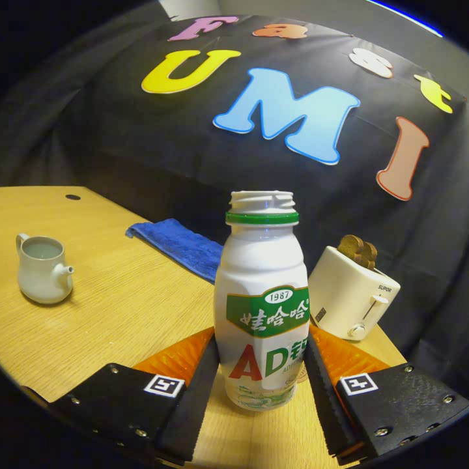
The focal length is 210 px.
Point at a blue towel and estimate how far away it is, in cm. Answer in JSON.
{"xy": [193, 251], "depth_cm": 42.9}
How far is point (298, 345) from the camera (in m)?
0.093
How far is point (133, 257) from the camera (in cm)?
32.8
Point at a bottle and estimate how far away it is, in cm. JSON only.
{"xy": [262, 301], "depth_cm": 7.9}
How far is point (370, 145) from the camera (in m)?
0.421
